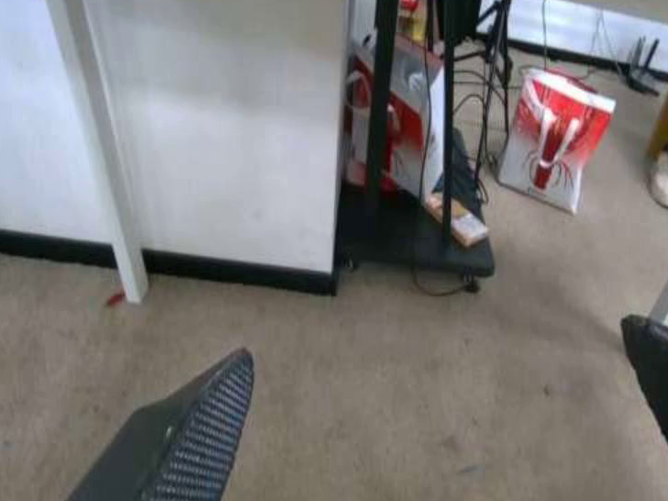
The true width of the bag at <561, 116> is 0.9 feet.
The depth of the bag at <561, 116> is 4.7 feet.
